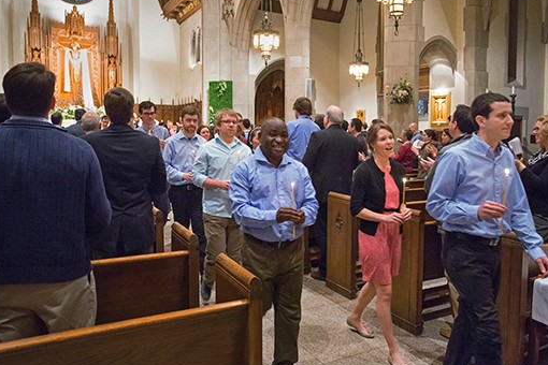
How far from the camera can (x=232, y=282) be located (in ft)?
6.64

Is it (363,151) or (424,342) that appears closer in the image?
(424,342)

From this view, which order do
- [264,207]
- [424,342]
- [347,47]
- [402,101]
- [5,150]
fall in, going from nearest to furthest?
[5,150] → [264,207] → [424,342] → [402,101] → [347,47]

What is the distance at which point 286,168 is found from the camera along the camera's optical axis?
2.84m

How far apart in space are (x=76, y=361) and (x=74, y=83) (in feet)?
60.4

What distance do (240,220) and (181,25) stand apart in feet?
63.2

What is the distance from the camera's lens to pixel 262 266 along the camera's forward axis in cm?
276

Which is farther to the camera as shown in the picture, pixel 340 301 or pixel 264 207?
pixel 340 301

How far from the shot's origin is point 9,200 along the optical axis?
1.74 metres

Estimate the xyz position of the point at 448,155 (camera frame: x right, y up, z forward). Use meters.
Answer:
(0.95, 0.15, 2.53)

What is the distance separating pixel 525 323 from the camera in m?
2.92

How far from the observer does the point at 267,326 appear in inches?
149

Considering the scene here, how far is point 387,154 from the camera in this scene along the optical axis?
3.22m

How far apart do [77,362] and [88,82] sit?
18.7 m

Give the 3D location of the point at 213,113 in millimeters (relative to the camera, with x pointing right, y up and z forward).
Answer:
(-1788, 2049, 14076)

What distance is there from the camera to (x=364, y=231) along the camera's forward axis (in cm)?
321

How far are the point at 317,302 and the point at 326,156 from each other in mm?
1479

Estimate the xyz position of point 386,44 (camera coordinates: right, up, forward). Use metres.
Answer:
(2.31, 2.84, 9.66)

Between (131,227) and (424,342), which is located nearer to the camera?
(131,227)

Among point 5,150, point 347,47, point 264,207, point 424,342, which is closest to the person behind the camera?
point 5,150

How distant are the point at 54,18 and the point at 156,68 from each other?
408 cm

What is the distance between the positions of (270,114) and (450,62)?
742 centimetres

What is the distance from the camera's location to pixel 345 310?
163 inches
